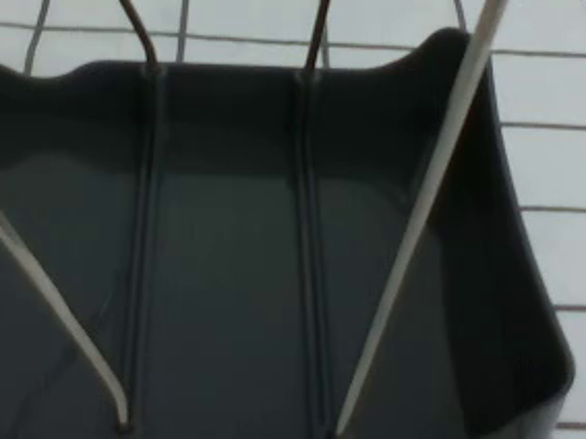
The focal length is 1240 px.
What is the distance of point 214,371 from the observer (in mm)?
380

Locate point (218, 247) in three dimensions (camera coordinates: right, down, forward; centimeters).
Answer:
(-2.5, 0.9, 41.7)

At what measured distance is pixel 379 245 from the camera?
42.6 cm

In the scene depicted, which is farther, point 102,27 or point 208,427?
point 102,27

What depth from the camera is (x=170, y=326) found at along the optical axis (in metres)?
0.392

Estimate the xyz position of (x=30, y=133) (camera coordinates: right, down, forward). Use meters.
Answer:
(-0.097, -0.032, 0.453)

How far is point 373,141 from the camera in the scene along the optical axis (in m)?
0.453

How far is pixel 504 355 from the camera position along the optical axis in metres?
0.385

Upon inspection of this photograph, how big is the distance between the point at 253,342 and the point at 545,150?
146 millimetres

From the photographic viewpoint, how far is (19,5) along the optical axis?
527 millimetres

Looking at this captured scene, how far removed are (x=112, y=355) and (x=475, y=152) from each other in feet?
0.472

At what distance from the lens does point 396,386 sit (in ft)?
1.250

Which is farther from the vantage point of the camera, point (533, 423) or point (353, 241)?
point (353, 241)

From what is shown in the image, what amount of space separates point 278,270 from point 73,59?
148 mm

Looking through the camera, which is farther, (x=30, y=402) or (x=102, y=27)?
(x=102, y=27)

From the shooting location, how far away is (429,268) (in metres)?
0.416

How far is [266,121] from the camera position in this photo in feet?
1.479

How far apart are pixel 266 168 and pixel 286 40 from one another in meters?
0.089

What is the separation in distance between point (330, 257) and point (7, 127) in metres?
0.132

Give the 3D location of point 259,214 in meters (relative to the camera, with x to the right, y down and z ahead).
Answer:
(-0.011, -0.002, 0.430)

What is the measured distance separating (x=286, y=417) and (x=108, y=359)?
2.34 inches
